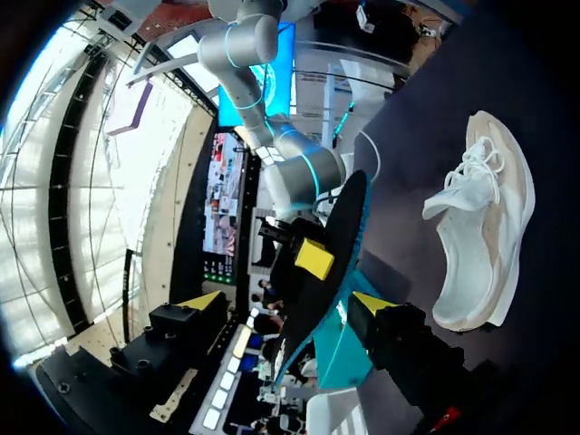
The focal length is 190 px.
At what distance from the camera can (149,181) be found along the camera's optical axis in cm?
452.6

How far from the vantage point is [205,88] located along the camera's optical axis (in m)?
2.988

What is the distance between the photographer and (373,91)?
154.8cm

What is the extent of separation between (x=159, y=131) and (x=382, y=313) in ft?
19.647

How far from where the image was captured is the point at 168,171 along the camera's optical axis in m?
5.097

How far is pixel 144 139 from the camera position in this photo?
12.091 feet

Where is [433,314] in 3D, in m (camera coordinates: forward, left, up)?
(0.150, -0.164, -0.105)

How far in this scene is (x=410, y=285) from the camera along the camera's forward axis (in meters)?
0.362

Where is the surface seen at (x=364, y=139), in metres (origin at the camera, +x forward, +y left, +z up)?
(0.788, -0.359, 0.388)

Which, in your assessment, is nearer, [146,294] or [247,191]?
[146,294]

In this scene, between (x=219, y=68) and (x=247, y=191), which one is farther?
(x=247, y=191)

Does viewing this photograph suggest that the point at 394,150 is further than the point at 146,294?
No

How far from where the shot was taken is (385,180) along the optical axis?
57.5 cm

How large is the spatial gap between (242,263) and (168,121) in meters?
5.662

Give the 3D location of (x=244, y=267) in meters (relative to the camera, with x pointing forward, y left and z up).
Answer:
(7.224, 1.713, -1.791)

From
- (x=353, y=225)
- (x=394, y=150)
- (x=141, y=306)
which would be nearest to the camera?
(x=353, y=225)

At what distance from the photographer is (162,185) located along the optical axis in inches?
200.10

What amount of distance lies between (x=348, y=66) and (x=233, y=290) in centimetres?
781.8

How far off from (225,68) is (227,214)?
679.0 cm

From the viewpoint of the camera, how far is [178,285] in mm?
5912

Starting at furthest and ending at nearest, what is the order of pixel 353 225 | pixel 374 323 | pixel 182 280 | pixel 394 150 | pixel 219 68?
pixel 182 280 → pixel 394 150 → pixel 219 68 → pixel 353 225 → pixel 374 323

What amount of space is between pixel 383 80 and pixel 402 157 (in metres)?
1.649

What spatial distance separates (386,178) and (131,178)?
227.36 inches
